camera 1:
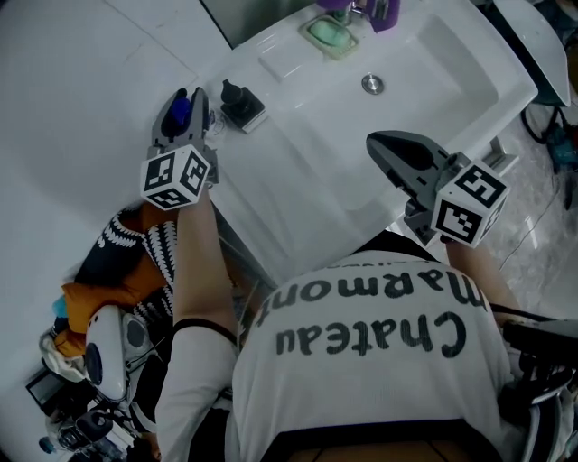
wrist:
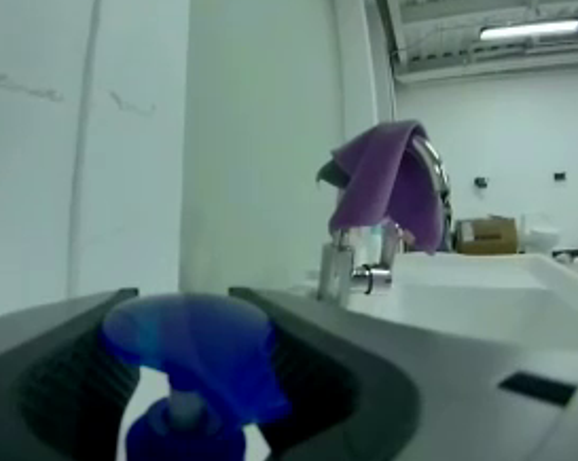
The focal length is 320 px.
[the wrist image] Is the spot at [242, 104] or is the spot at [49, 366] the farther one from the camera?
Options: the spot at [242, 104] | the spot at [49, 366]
the spot at [242, 104]
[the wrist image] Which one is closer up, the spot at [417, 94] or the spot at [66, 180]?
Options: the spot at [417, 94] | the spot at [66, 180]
the spot at [66, 180]
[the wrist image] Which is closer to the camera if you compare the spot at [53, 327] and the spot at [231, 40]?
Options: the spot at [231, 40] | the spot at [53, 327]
the spot at [53, 327]
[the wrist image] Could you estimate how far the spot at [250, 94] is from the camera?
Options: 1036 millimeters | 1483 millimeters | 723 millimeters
723 millimeters
